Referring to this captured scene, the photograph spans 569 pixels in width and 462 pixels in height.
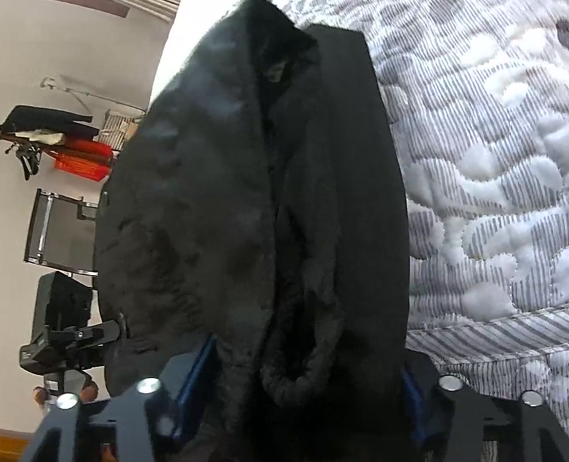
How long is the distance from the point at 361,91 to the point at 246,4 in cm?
5.1

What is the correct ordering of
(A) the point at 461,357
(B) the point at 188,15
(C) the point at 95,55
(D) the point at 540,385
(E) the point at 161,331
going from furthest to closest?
(C) the point at 95,55 > (B) the point at 188,15 > (E) the point at 161,331 > (A) the point at 461,357 > (D) the point at 540,385

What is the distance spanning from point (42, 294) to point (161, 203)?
0.28m

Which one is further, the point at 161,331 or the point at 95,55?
the point at 95,55

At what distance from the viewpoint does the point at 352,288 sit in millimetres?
86

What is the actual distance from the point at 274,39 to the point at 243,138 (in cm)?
4.2

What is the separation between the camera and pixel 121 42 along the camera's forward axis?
1.63 metres

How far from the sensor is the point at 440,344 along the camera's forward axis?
0.303ft

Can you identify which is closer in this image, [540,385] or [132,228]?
[540,385]

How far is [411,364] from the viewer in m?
0.08

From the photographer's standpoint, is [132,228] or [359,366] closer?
[359,366]

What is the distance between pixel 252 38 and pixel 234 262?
66 mm

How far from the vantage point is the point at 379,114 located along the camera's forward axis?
9.6 centimetres

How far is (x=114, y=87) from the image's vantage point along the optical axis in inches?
77.30

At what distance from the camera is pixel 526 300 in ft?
0.23

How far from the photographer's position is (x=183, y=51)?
0.63m

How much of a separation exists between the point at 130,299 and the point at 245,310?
0.349ft

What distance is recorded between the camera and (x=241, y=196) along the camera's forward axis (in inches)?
2.99

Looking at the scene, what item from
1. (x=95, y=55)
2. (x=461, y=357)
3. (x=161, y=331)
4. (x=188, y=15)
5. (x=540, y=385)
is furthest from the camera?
(x=95, y=55)

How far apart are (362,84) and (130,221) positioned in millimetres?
134

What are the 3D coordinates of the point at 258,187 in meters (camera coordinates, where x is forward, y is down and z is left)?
(0.074, -0.011, 0.007)

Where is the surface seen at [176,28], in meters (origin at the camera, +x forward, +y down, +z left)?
(0.953, -0.823, 0.442)

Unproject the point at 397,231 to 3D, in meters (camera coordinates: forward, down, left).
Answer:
(0.089, 0.000, -0.035)
